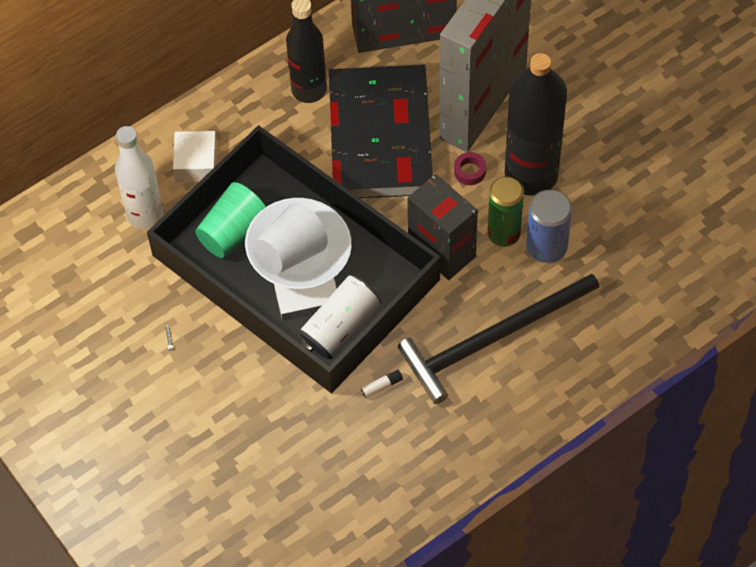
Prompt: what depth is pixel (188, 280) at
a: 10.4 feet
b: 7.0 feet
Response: a

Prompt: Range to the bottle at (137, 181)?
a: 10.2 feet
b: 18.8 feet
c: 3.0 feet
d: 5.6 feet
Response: a

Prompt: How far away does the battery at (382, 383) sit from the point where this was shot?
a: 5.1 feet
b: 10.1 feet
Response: b

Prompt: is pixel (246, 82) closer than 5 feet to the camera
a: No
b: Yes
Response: a

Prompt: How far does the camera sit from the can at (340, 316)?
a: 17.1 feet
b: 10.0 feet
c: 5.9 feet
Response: b

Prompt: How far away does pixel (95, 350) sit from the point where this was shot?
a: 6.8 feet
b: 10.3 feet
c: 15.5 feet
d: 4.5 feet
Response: b

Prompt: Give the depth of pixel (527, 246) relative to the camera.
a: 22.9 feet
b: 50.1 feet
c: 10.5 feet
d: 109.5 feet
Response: c

